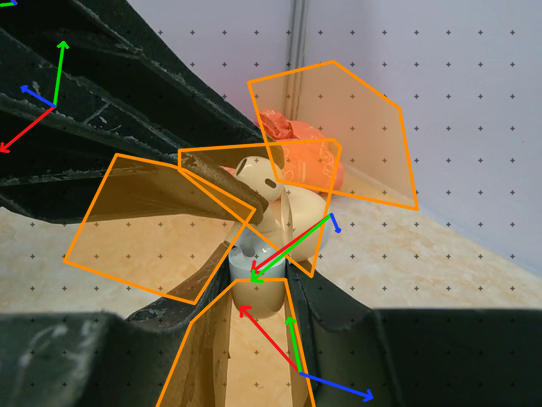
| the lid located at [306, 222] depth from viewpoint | 11 cm |
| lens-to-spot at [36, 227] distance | 54 cm |
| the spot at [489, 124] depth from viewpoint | 54 cm |
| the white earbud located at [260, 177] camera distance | 11 cm |
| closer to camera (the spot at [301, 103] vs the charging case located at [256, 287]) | The charging case located at [256, 287] |
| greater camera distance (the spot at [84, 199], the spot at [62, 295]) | The spot at [62, 295] |
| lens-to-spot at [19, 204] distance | 10 cm |
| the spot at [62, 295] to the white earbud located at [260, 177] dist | 43 cm |
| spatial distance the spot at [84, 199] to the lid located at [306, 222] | 8 cm |
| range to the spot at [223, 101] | 10 cm |
